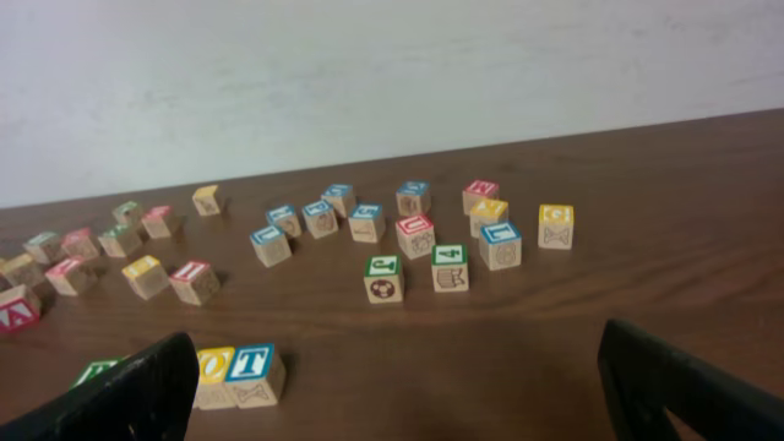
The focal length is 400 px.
If the wooden cube at (x=502, y=239) were picked up and set down at the block at (x=257, y=371), it would have traveled across the image to the left.
For the block at (x=257, y=371) versus the wooden cube at (x=502, y=239) in the camera frame, the vertical direction is down.
